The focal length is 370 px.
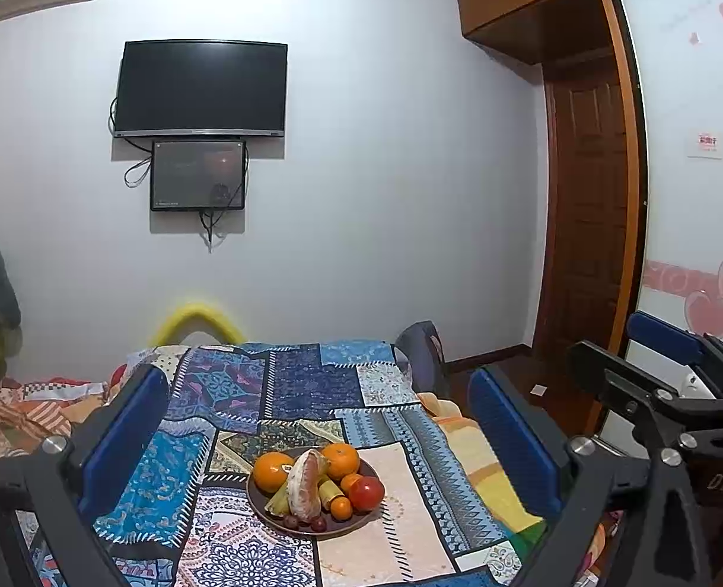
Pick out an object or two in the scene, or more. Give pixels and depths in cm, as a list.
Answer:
- patchwork quilt (231,563): 33.2 cm
- dark TV (201,89): 119.3 cm
- small mandarin (340,508): 42.6 cm
- smaller screen (198,176): 127.5 cm

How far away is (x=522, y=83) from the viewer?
77.09 inches

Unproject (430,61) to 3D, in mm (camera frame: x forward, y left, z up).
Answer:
(1655, -409, 1226)

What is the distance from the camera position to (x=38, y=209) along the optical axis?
1060 millimetres

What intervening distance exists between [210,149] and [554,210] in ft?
6.65

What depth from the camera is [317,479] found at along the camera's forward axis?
17.53 inches

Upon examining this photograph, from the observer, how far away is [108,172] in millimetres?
1173

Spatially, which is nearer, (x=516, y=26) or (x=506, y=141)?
(x=516, y=26)

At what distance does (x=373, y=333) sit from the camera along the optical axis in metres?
1.87

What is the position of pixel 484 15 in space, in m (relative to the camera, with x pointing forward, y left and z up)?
(1.493, -0.735, 1.493)

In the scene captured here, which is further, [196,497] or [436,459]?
[436,459]

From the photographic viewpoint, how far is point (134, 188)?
124.1 centimetres

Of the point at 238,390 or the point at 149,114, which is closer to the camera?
the point at 238,390

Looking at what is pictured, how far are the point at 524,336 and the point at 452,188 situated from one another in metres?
1.24

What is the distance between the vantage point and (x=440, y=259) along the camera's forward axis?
76.42 inches

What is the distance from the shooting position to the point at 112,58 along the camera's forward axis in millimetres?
1041

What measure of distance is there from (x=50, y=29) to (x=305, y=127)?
4.514 ft

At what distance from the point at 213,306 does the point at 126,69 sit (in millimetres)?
1103
